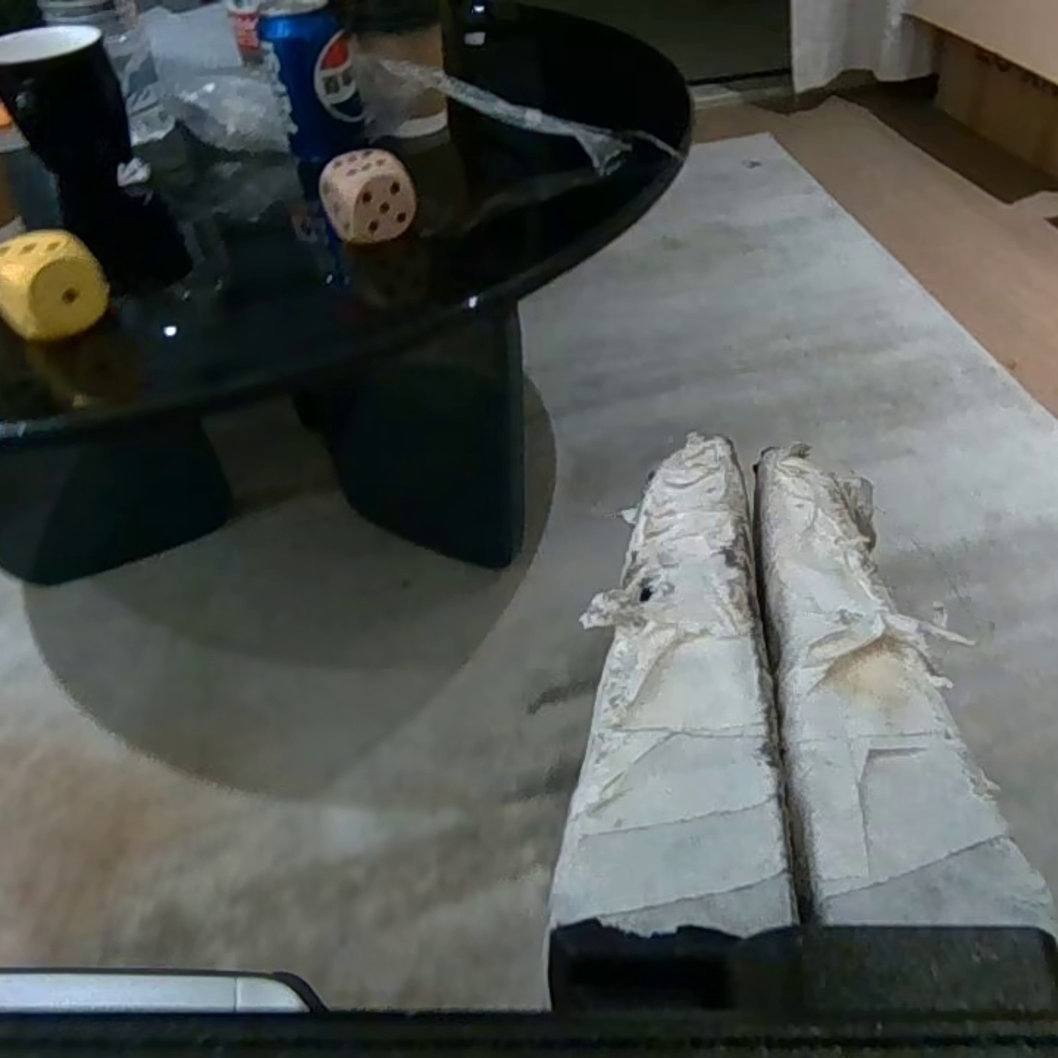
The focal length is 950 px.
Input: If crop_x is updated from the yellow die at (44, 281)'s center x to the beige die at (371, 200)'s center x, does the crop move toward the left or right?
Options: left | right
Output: right
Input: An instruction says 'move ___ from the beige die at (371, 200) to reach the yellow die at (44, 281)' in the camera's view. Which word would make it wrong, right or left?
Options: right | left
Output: right
